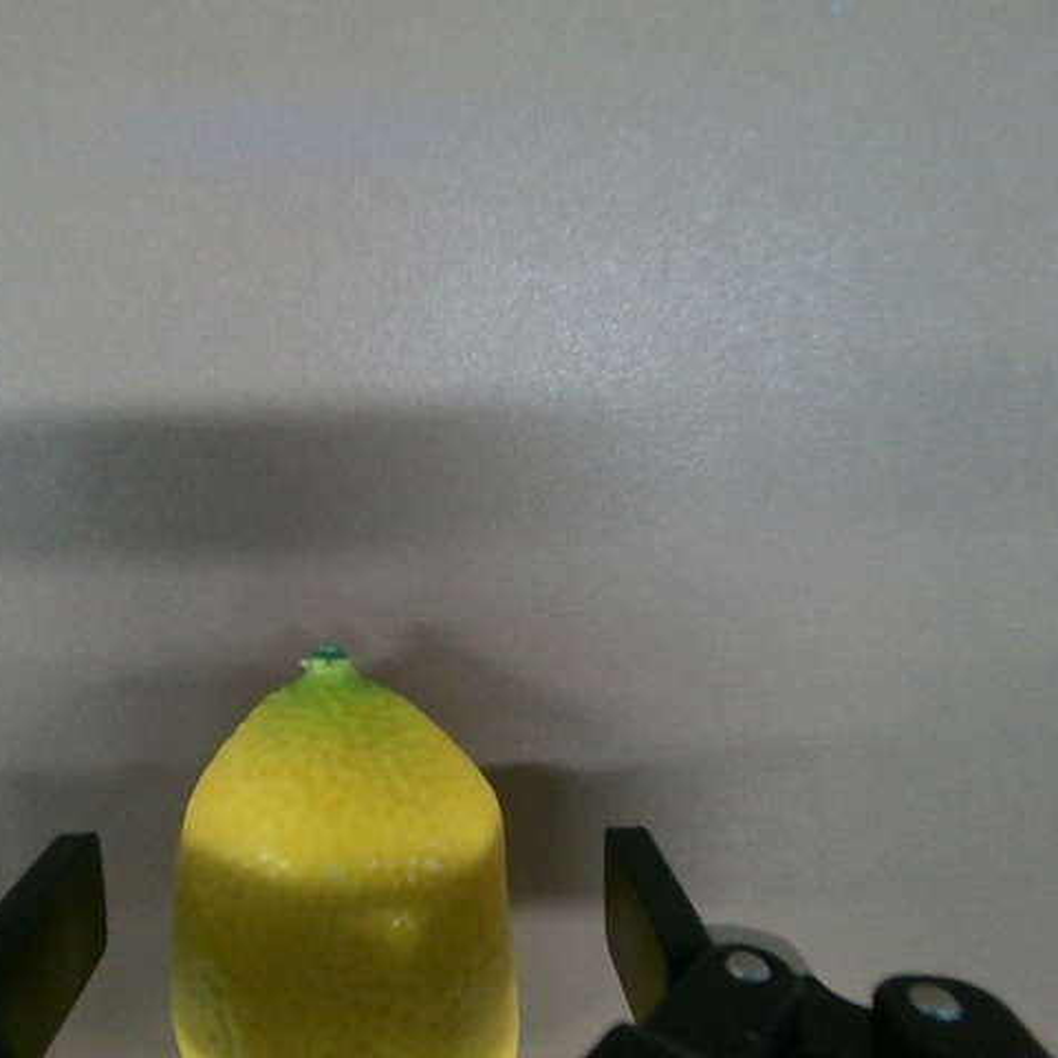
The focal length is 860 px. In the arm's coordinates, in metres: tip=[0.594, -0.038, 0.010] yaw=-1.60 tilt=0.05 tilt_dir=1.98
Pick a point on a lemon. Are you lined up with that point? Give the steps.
Lemon: at (342, 915)
Spot straight below the gripper: (356, 843)
Offset right in the picture ≈ 0.003 m
Offset up in the picture ≈ 0.009 m, ignoring height (the point only appears below the landing spot because of the viewpoint)
Picture right, in the arm's axes = (cos(yaw), sin(yaw)) = (cos(-1.60), sin(-1.60)) = (-0.029, -1.000)
Picture up, in the arm's axes = (-sin(yaw), cos(yaw)) = (1.000, -0.029)
Move = offset right × picture right + offset up × picture up = 0.003 × (-0.029, -1.000) + 0.009 × (1.000, -0.029) = (0.009, -0.003) m
Target = tip + move = (0.594, -0.038) + (0.009, -0.003) = (0.603, -0.041) m
Distance to move = √(0.009² + (-0.003)²) = 0.009 m
Lined up (within 0.02 m)? 0.009 < 0.02, so yes
